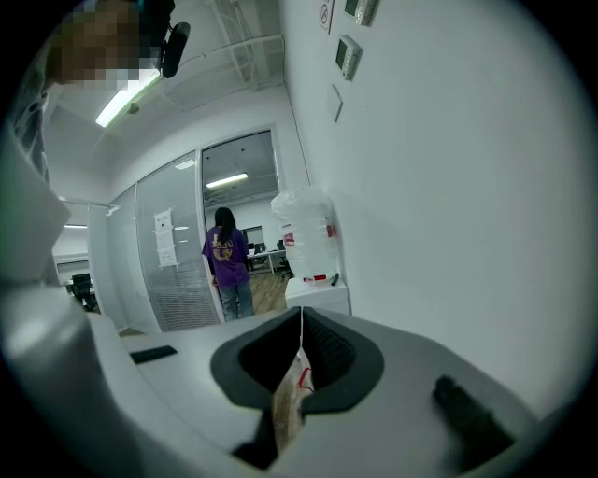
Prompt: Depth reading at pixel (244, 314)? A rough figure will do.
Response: around 141 centimeters

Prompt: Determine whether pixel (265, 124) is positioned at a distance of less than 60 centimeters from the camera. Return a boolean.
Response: false

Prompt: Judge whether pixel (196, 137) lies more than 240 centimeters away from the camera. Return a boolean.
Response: false

